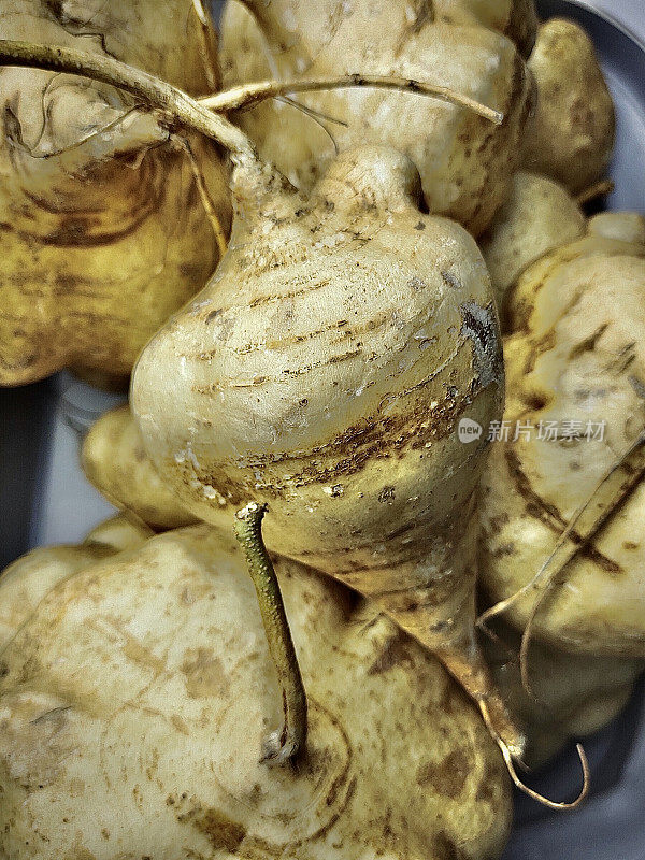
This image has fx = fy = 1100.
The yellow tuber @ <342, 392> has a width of 3.4 inches.
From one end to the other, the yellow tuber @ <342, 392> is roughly 5.9 inches.
